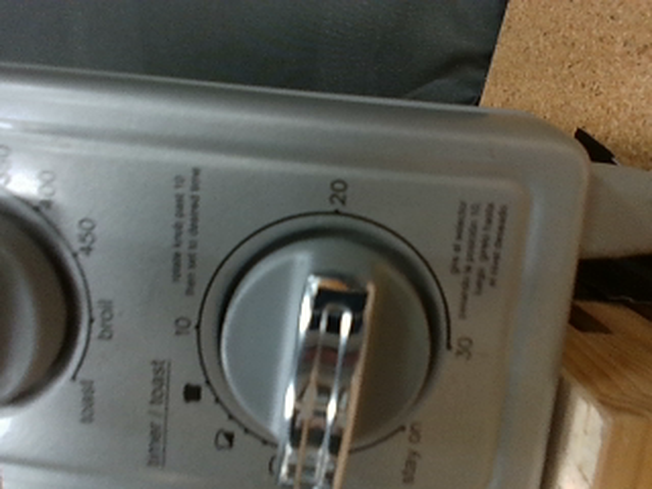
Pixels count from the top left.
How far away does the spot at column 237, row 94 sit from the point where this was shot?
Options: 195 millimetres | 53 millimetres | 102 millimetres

102 millimetres

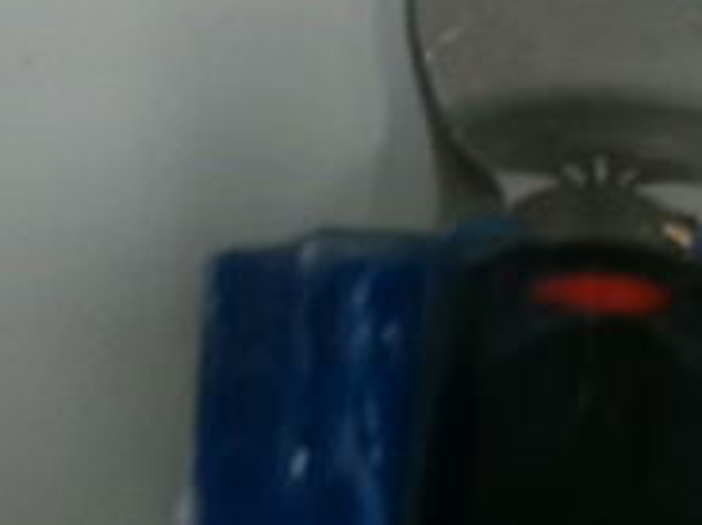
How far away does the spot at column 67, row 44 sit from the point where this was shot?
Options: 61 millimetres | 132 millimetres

132 millimetres

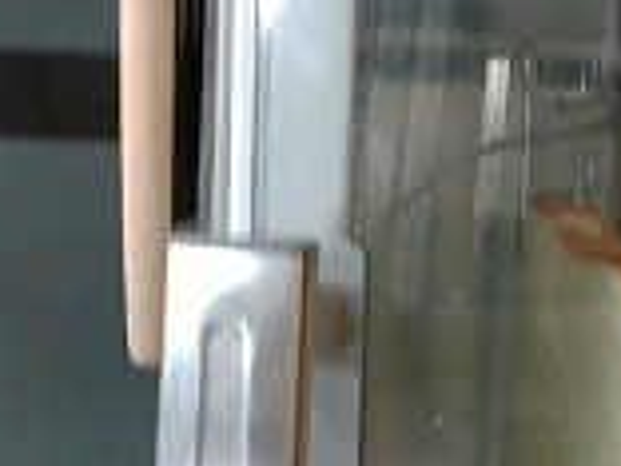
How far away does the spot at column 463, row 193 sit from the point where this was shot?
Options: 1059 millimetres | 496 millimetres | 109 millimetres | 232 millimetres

232 millimetres

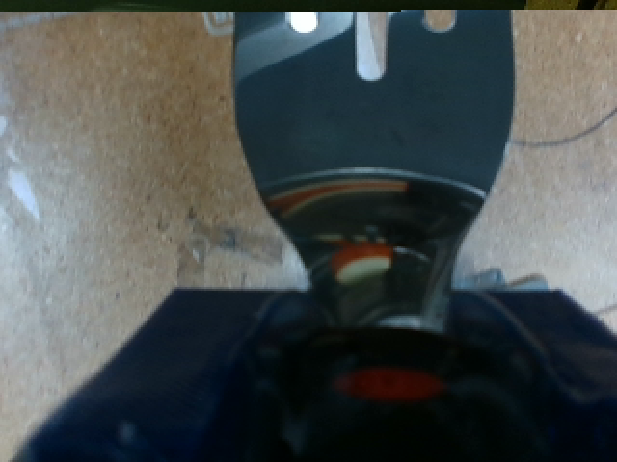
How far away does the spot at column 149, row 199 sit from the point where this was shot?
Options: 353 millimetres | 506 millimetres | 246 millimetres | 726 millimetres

246 millimetres

